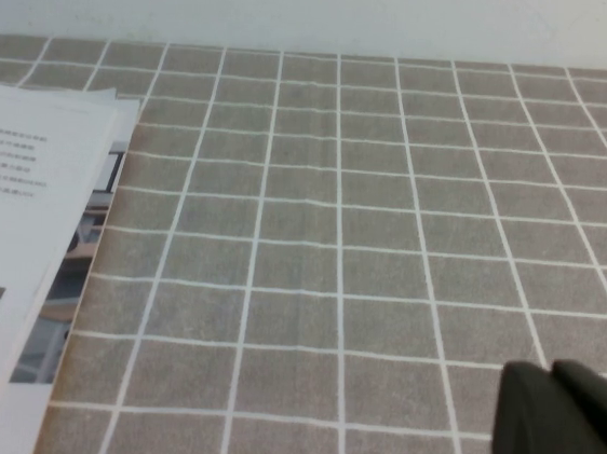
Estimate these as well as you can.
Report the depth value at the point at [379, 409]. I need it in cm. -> The camera is 28.9 cm from the point at [379, 409].
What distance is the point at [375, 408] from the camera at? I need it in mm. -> Maybe 289 mm.
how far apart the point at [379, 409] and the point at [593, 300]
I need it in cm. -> I get 14.3 cm.
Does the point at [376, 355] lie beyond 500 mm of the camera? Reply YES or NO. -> NO
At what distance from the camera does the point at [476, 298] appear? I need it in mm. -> Estimated at 348 mm.
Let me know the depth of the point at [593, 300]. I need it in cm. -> The depth is 35.5 cm.
